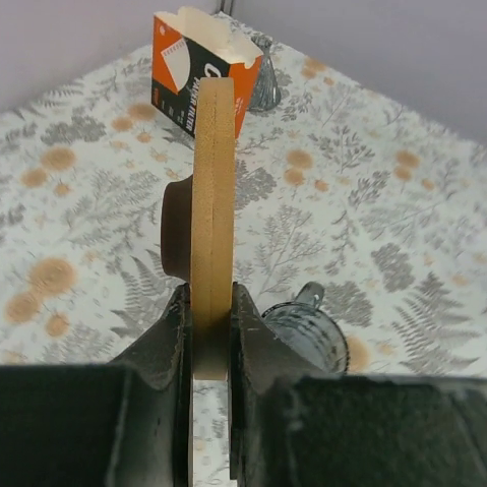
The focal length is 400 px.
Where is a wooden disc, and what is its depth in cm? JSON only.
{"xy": [214, 177], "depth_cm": 11.1}
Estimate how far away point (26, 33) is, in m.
0.504
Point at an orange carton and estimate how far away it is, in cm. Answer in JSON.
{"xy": [195, 45], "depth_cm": 46.9}
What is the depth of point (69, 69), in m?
0.592
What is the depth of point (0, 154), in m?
0.488
